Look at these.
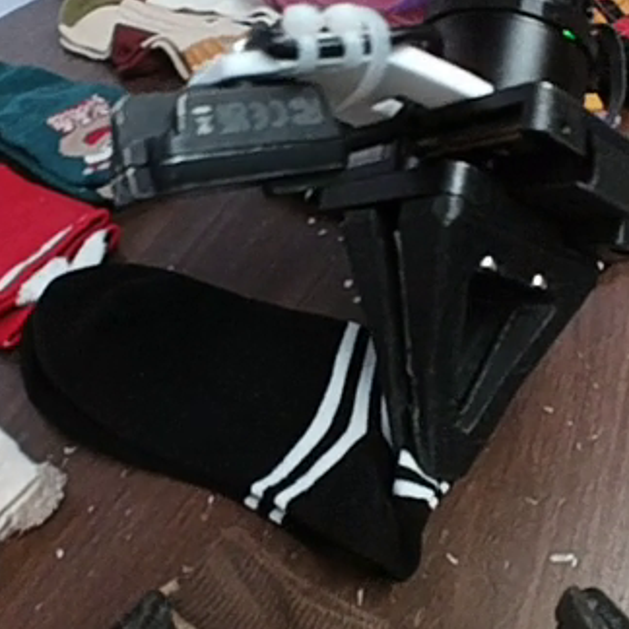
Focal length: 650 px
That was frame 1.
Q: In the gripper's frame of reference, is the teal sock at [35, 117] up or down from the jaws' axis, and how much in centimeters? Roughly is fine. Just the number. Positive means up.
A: 3
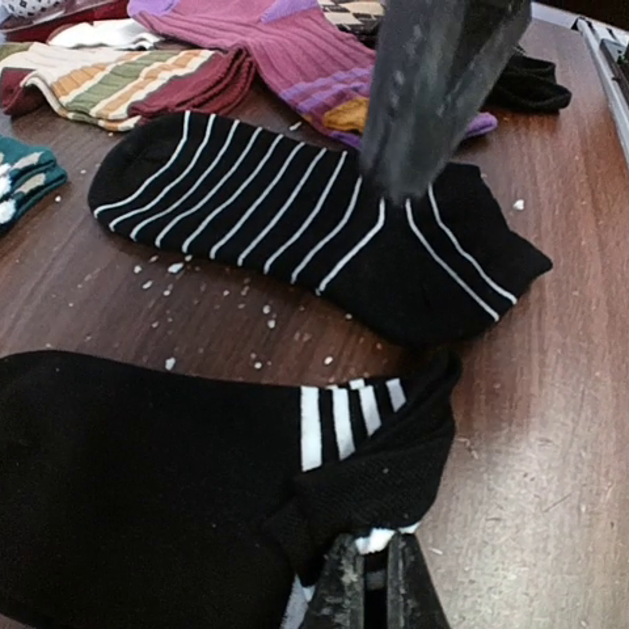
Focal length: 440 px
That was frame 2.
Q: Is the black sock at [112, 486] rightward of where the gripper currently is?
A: No.
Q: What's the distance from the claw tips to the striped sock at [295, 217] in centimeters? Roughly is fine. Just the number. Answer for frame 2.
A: 12
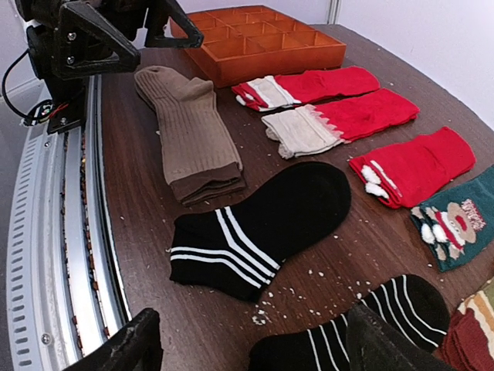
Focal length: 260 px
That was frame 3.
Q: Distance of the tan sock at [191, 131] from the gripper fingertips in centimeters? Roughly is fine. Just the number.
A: 27
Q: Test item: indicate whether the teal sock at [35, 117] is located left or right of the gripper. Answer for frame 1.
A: left
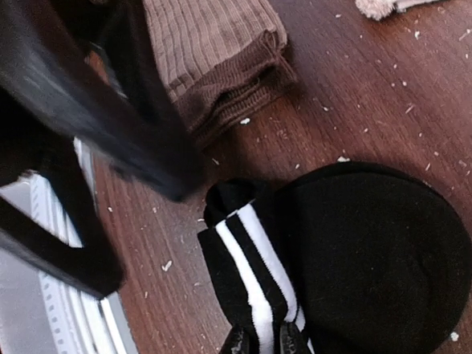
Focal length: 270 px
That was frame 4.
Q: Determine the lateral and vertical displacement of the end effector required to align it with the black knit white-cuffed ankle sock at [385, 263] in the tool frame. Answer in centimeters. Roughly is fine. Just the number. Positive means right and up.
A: 4, 3
